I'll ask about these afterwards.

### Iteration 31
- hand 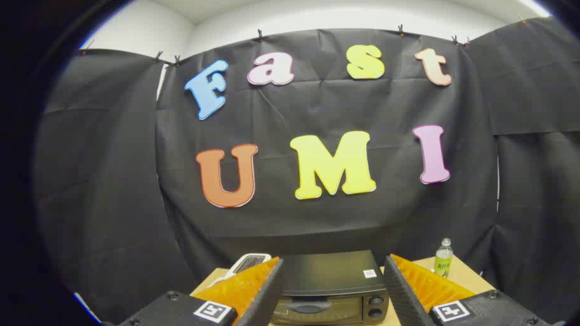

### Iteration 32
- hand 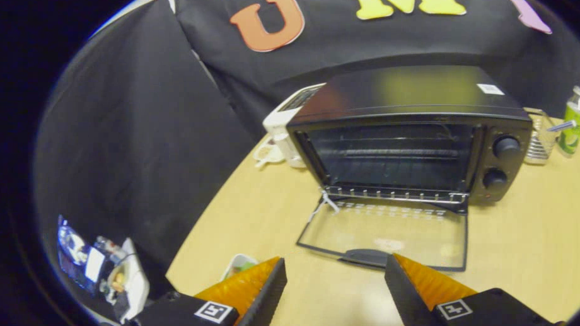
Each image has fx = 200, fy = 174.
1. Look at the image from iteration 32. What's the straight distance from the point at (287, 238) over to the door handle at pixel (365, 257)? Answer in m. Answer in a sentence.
From the point at (287, 238) to the door handle at pixel (365, 257) it is 0.166 m.
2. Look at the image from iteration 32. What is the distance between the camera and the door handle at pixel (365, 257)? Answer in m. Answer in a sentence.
The depth at the door handle at pixel (365, 257) is 0.266 m.
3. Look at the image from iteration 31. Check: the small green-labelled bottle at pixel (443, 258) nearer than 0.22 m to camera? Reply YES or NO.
NO
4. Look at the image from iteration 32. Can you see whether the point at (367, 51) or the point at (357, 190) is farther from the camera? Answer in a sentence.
Seen from the camera, of the point at (367, 51) and the point at (357, 190) the further one is the point at (367, 51).
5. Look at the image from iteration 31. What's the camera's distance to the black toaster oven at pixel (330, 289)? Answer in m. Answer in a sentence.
The depth at the black toaster oven at pixel (330, 289) is 0.387 m.
